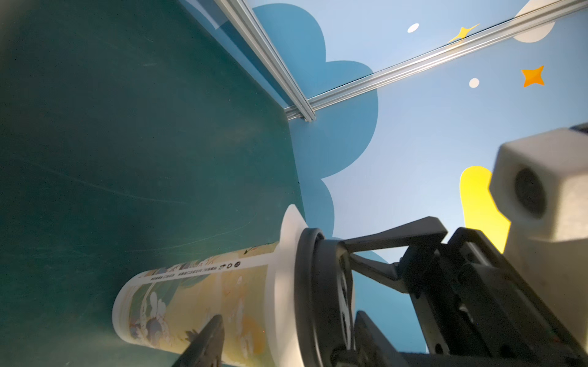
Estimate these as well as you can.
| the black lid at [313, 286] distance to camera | 10.8 cm. |
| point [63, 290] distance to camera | 14.4 cm. |
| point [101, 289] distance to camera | 16.4 cm. |
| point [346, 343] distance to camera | 10.6 cm. |
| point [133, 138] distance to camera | 20.9 cm. |
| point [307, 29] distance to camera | 42.9 cm. |
